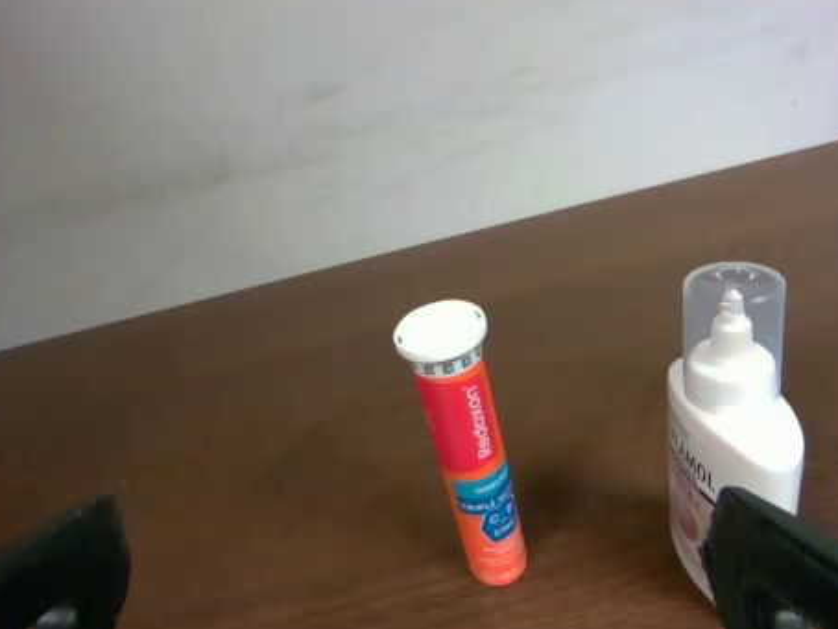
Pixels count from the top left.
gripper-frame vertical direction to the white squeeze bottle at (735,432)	down
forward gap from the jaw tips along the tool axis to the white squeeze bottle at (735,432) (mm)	90
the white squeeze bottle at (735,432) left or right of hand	right
